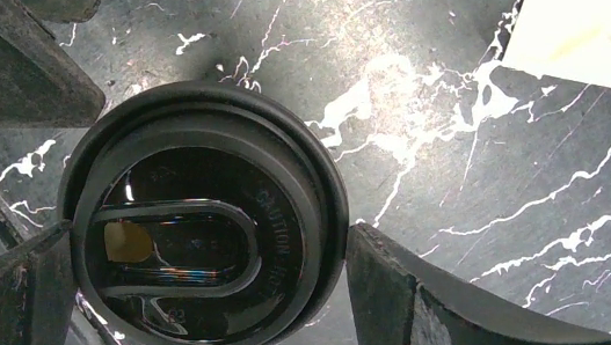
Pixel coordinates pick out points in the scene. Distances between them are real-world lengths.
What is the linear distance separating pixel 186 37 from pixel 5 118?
0.461 ft

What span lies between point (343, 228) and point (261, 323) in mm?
36

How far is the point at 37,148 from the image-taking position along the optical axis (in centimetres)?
24.6

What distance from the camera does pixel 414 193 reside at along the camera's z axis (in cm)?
26.9

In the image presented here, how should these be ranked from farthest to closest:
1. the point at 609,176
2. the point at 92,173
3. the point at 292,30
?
the point at 609,176, the point at 292,30, the point at 92,173

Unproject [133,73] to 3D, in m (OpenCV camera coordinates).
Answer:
(-0.085, -0.049, 0.240)

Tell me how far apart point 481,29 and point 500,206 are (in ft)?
0.298

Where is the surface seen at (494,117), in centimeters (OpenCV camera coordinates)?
(9.2, -2.7, 26.1)

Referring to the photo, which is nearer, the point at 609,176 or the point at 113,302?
the point at 113,302

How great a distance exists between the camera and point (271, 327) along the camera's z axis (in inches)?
5.68

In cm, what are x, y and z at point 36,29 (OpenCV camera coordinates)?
(-5.3, -2.9, 9.3)

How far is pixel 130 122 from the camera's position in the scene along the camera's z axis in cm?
13.6

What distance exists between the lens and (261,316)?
14.4 cm

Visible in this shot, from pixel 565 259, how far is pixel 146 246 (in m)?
0.235

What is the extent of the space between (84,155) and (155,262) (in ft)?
0.121

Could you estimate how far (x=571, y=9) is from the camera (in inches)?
9.51

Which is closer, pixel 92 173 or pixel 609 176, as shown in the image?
pixel 92 173

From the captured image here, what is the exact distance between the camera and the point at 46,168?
0.249m

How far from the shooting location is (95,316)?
278mm

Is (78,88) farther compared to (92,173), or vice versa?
(92,173)

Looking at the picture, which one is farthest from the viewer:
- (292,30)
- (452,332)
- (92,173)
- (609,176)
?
(609,176)

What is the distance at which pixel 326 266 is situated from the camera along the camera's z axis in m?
0.148

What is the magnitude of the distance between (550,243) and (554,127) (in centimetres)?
6.3
